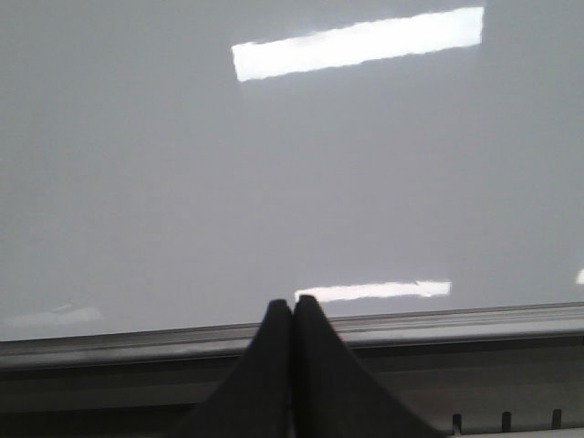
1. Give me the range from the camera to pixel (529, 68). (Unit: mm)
321 mm.
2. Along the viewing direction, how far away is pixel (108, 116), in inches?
14.5 in.
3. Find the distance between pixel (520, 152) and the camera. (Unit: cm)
31.6 cm.
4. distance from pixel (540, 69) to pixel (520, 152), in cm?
6.2 cm.
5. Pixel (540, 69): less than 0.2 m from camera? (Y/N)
N.
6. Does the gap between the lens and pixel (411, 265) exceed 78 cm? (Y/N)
N.
